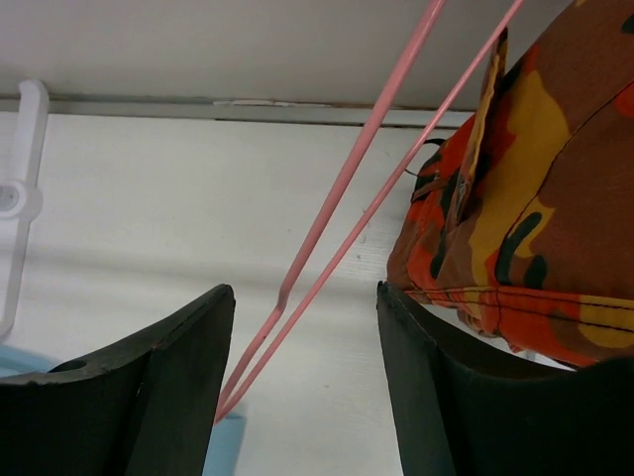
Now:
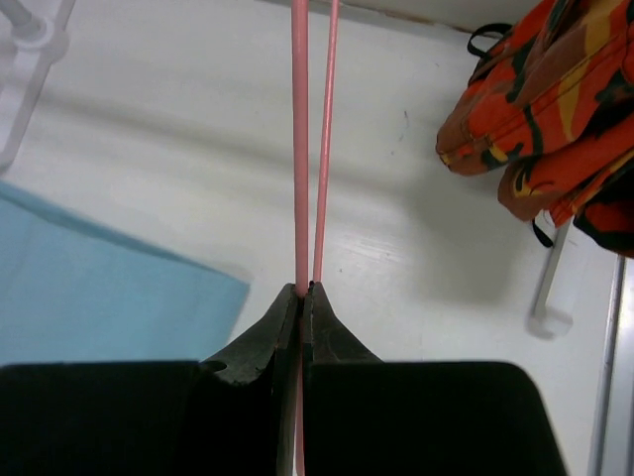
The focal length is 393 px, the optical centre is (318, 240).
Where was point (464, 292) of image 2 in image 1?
hidden
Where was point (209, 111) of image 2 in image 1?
[179, 244]
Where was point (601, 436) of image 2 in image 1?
out of view
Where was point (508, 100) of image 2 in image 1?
[432, 273]
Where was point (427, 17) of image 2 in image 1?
[371, 102]
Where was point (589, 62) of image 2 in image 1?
[479, 296]
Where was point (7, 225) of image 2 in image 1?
hidden
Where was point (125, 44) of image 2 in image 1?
[92, 188]
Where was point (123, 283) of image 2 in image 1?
hidden
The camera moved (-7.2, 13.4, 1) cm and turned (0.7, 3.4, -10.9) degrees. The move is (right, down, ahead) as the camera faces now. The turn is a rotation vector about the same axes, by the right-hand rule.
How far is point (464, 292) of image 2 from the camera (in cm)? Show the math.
In image 1: hidden, so can't triangulate
Depth by eye ≈ 41.8 cm
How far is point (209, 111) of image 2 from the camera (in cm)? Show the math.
In image 1: (179, 244)
Lens distortion: small
With the camera's turn undone = (179, 244) rotated by (-0.7, -3.4, 10.9) degrees = (154, 220)
Shift in y = 220 − 111 = 109 px
Pixels from centre = 220 − 240 = -20 px
Depth = (focal length × move down − pixels from centre × move ahead) / shift = (393 × 13.4 − (-20) × 1) / 109 = (5266.2 − (-20)) / 109 = 5286.2 / 109 = 48.5 cm
